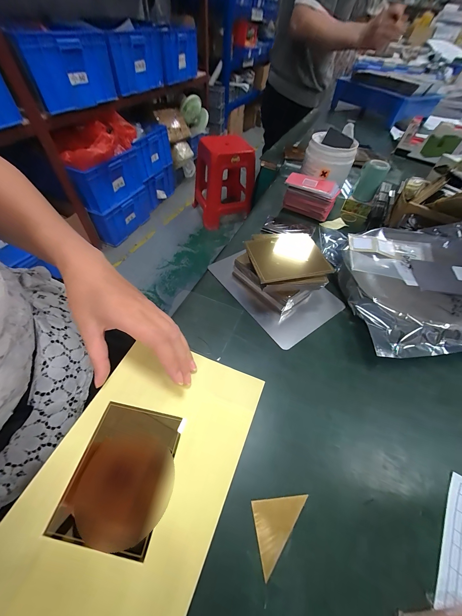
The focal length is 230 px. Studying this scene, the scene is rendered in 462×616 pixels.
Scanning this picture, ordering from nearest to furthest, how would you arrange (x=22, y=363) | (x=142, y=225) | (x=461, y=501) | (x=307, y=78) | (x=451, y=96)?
(x=461, y=501) < (x=22, y=363) < (x=307, y=78) < (x=451, y=96) < (x=142, y=225)

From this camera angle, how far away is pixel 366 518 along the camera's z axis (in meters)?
0.196

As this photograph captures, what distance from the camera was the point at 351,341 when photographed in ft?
0.988

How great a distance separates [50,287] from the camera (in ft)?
1.209

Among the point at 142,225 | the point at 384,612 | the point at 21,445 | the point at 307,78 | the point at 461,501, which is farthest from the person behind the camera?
the point at 142,225

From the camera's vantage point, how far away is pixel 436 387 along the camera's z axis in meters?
0.269

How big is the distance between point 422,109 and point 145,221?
1.558 m

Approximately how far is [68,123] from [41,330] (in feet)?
4.523

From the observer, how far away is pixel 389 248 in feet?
1.118

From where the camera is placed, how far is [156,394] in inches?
9.55

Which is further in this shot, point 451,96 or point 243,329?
point 451,96

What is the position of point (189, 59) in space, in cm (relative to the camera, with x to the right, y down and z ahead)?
(-29.0, -172.1, 159.6)

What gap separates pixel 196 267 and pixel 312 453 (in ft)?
4.135

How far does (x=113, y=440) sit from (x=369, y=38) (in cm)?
115.9

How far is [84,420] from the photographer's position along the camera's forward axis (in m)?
0.223

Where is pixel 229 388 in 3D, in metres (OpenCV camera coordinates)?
(-0.001, 0.087, 0.251)

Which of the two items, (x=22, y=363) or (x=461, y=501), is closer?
(x=461, y=501)

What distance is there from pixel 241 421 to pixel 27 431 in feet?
0.894

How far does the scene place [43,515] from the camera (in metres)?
0.182

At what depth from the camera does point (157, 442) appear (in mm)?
218

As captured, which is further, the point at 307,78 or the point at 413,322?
the point at 307,78

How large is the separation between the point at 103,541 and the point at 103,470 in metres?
0.046

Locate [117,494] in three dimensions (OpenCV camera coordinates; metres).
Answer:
(-0.095, 0.157, 0.194)
